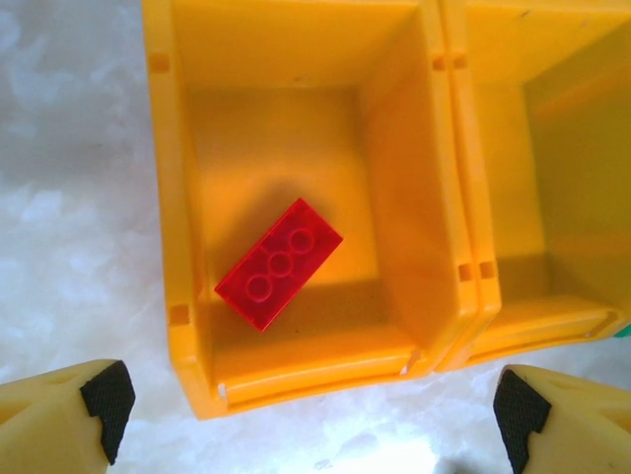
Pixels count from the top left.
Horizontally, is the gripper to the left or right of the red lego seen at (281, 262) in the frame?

Right.

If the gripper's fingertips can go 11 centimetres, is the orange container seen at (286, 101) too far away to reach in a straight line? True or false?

True.

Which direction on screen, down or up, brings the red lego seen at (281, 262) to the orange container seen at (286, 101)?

Up.

